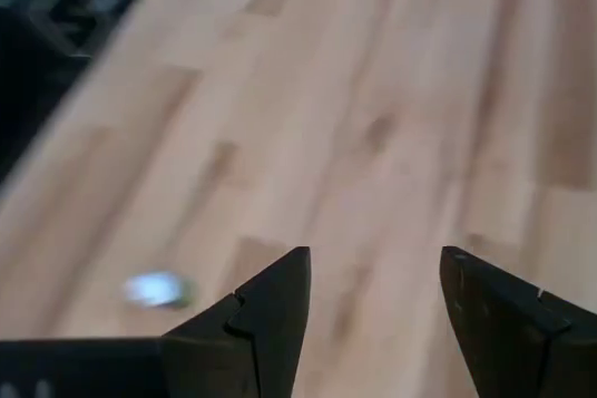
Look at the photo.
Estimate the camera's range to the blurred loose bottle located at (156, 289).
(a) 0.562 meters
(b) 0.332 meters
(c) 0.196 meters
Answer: (c)
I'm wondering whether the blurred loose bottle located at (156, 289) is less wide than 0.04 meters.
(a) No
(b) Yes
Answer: (b)
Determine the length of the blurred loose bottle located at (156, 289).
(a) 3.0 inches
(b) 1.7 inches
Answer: (b)
